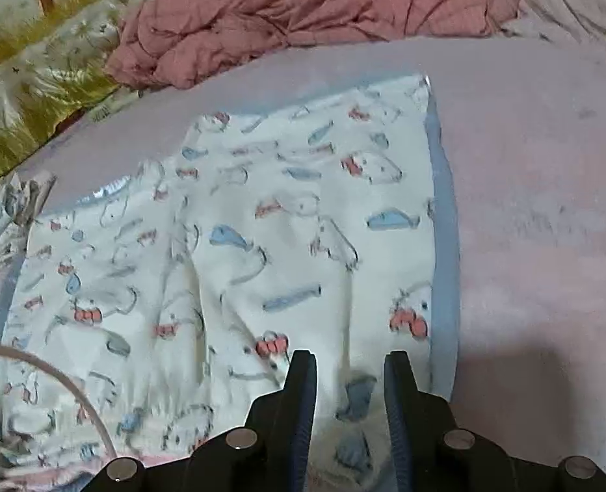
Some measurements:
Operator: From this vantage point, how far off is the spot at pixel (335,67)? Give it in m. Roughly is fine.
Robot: about 0.57 m
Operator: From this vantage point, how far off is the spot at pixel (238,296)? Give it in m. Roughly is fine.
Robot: about 0.22 m
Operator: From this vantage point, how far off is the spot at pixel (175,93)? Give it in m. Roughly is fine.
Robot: about 0.83 m
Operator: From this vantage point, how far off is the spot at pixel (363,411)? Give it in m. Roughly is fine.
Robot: about 0.15 m
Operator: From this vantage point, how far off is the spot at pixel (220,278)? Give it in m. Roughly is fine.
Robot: about 0.25 m
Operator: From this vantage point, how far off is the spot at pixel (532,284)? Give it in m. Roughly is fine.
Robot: about 0.18 m
